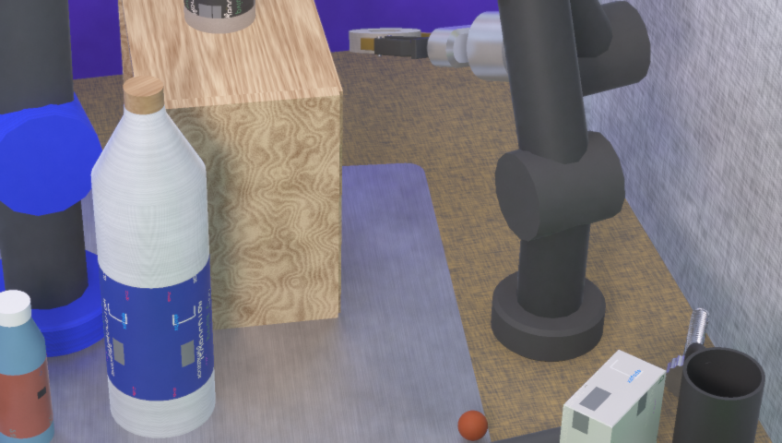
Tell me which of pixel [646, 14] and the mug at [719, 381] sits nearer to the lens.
the mug at [719, 381]
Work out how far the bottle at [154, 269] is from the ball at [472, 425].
0.29m
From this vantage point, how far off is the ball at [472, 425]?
1.55m
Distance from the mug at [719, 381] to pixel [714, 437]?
0.06m
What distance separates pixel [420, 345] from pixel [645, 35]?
0.34m
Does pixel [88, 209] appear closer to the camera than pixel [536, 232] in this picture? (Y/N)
N
